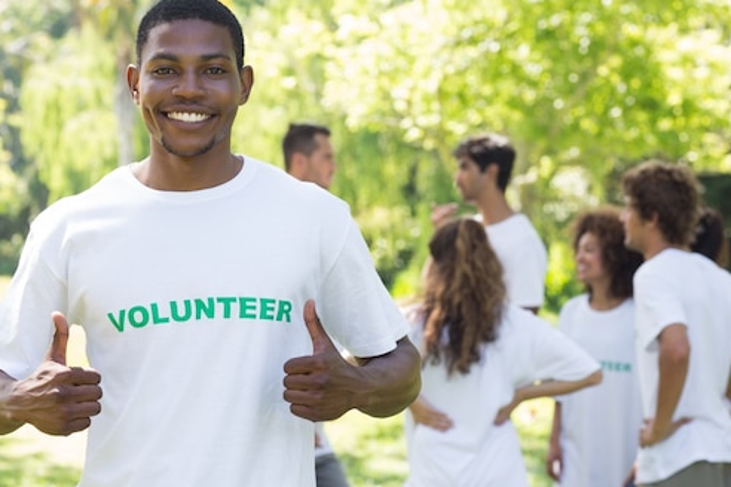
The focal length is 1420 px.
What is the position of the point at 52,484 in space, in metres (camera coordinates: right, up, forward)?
(-2.17, -1.67, 9.86)

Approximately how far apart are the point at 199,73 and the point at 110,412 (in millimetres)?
700

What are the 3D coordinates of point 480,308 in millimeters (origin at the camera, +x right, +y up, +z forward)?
(417, -234, 5121)

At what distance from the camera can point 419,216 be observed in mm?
25726

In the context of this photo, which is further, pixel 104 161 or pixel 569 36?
pixel 104 161

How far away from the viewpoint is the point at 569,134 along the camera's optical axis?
1885 cm

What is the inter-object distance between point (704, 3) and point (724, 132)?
3.53 m

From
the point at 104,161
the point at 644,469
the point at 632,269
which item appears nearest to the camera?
the point at 644,469

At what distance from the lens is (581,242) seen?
590 cm

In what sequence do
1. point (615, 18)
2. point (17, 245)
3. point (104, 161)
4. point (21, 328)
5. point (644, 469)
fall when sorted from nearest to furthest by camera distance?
1. point (21, 328)
2. point (644, 469)
3. point (615, 18)
4. point (104, 161)
5. point (17, 245)

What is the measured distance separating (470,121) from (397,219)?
358 inches

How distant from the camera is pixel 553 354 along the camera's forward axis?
17.0 feet

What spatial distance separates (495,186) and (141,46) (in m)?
3.68

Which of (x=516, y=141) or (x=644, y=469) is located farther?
(x=516, y=141)

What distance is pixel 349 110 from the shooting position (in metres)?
20.1

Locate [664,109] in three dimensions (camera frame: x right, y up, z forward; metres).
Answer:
(3.96, 1.78, 18.68)

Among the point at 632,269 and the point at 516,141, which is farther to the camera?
the point at 516,141

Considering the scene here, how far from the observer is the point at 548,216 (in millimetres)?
27831

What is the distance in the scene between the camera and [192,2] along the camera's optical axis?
115 inches

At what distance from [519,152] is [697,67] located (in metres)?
2.89

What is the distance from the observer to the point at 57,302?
2.83 m

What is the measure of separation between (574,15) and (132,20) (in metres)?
10.2

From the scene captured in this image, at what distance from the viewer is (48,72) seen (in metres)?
32.1
